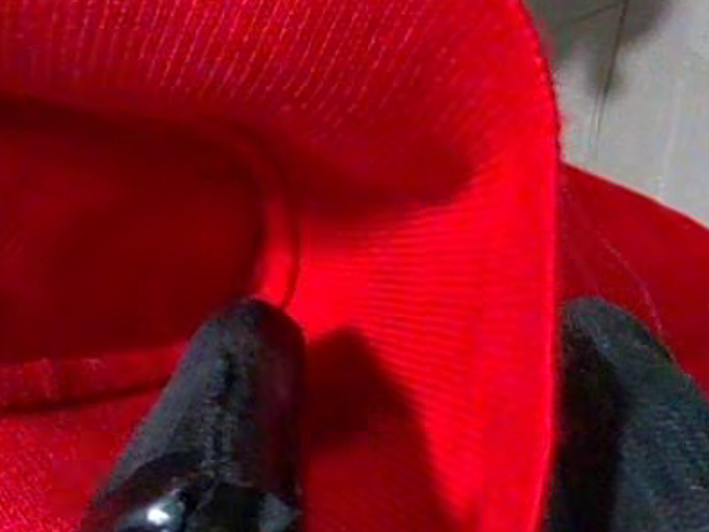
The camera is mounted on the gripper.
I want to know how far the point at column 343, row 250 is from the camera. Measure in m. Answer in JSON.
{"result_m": 0.108}

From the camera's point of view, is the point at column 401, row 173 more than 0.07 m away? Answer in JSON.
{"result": true}

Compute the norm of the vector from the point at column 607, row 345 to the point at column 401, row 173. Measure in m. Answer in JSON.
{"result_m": 0.033}

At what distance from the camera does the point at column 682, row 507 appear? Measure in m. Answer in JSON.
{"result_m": 0.060}

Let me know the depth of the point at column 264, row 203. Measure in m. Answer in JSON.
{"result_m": 0.111}

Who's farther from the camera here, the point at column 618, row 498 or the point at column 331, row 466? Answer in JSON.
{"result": "point at column 331, row 466"}

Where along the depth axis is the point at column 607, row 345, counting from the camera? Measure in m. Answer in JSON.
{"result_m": 0.079}

